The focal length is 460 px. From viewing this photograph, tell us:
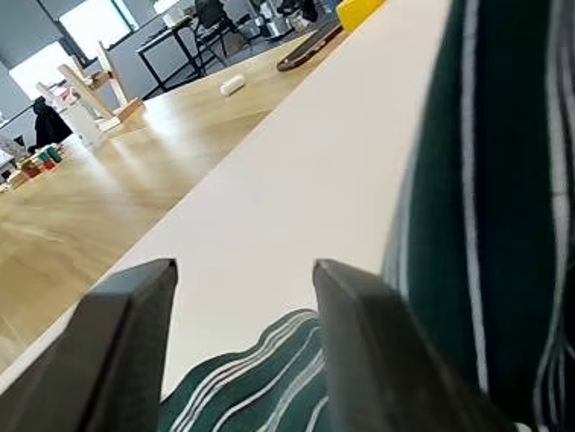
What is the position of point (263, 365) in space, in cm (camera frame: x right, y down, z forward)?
(-1.1, 6.9, 21.2)

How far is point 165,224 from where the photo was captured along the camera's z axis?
0.426 meters

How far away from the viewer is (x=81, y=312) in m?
0.073

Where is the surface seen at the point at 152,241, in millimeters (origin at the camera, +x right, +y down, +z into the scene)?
(-124, 23, 410)

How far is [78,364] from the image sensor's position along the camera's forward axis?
2.47 inches

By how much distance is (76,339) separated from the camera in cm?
6.7

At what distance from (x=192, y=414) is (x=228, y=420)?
0.021 m

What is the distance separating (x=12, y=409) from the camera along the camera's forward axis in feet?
0.186

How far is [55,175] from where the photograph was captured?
981mm

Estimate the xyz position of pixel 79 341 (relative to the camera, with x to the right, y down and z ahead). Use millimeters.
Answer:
(-32, 19, 66)

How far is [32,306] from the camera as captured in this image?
1.514 feet

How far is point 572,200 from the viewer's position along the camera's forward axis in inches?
3.88

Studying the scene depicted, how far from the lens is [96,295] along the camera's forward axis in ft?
0.251
